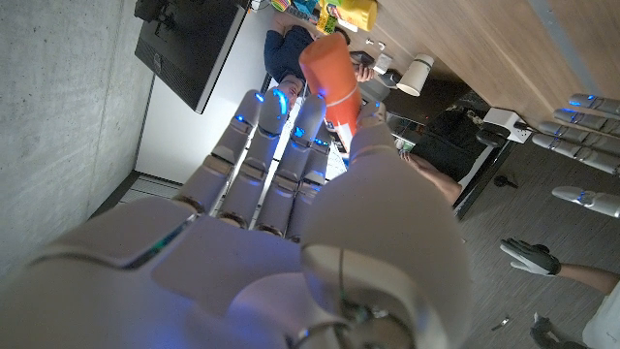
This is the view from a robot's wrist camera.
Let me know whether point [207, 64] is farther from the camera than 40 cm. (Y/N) Y.
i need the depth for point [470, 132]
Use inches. 54.7 in.
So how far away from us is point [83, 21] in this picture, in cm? 86.7 cm.
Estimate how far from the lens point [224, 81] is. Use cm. 201.5 cm.
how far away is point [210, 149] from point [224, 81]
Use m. 0.631 m.
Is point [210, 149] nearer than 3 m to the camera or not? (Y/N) Y.
